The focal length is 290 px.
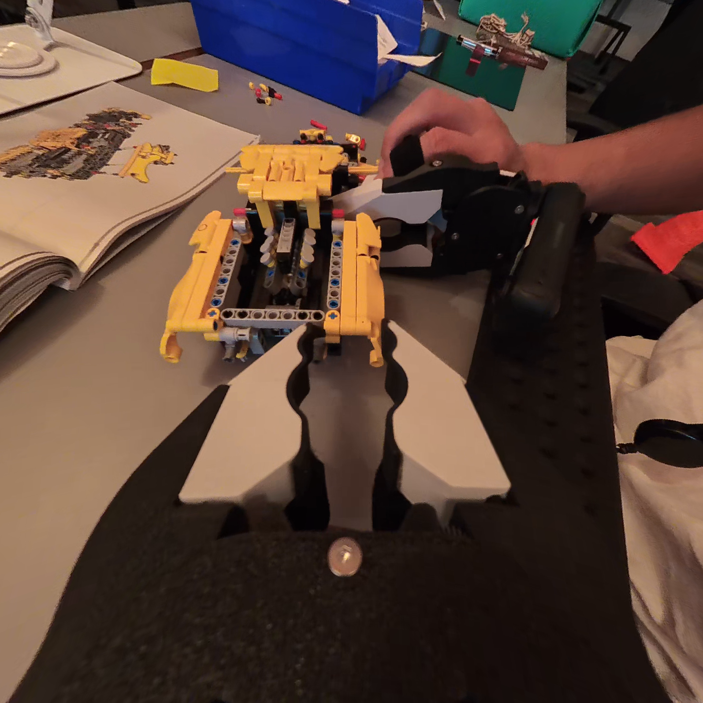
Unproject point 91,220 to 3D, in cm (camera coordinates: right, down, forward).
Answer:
(-19.1, -9.6, 21.7)

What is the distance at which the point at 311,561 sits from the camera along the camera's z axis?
0.160 feet

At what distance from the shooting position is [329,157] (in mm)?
191

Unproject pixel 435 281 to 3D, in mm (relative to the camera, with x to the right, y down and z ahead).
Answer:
(77, -64, 272)

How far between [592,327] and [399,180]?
0.660ft

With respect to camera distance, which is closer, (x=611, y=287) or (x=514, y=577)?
(x=514, y=577)

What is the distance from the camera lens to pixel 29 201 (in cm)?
21.5

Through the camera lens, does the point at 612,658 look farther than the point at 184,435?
No

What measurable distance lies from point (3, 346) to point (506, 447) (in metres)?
0.263

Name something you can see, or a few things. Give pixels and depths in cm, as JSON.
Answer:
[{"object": "grey table", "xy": [95, 399], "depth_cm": 16.7}, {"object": "green box", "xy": [513, 22], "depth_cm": 92.8}, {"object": "yellow paper slip", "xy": [182, 76], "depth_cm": 38.9}, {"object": "blue bin", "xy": [304, 45], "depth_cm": 39.0}, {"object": "open instruction book", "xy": [95, 171], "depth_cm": 25.8}]

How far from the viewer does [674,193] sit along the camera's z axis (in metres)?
0.264

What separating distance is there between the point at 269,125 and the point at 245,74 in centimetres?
15.5

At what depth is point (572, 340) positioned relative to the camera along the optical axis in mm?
234

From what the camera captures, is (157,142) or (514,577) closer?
(514,577)

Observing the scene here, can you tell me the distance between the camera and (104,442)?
157 mm

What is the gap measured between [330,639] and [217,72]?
61.0 cm

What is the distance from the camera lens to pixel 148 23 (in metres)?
0.467

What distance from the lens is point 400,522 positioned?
16.0 centimetres
